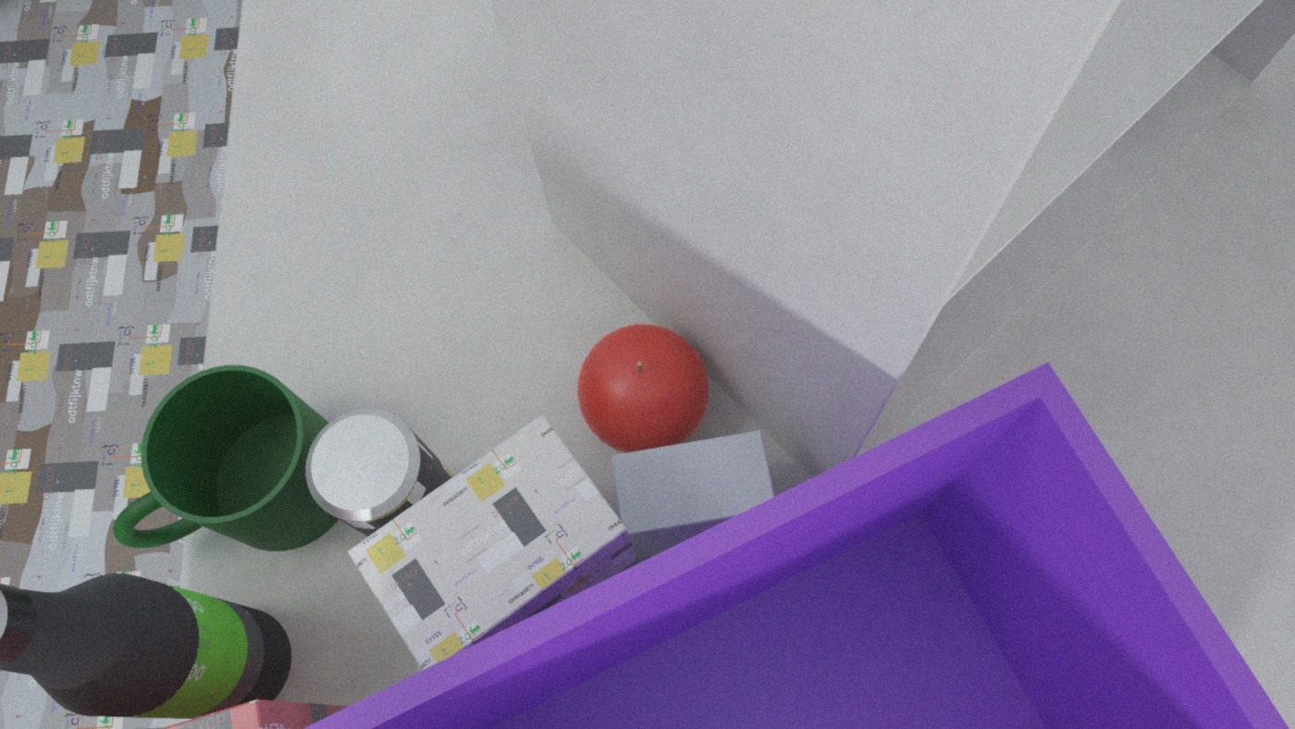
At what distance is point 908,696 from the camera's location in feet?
1.832

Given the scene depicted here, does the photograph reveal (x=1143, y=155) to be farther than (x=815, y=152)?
Yes

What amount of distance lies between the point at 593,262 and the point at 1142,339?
332 millimetres

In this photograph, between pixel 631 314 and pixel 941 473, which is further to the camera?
pixel 631 314

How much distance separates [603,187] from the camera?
1.720 ft

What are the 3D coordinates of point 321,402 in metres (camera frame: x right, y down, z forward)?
(-0.196, 0.023, 0.631)

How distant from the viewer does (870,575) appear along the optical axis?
580 millimetres

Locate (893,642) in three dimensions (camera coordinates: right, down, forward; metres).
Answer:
(0.133, 0.151, 0.568)

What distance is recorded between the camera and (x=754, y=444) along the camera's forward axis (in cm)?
53.3

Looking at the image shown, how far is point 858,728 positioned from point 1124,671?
0.552 ft

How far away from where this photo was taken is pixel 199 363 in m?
1.339

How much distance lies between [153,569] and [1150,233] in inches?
44.68

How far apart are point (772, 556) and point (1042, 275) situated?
293 millimetres

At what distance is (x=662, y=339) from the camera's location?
0.568 metres

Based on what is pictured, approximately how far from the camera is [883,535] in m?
0.587

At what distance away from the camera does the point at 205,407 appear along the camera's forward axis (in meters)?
0.574

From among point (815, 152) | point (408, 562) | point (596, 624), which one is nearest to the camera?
point (815, 152)
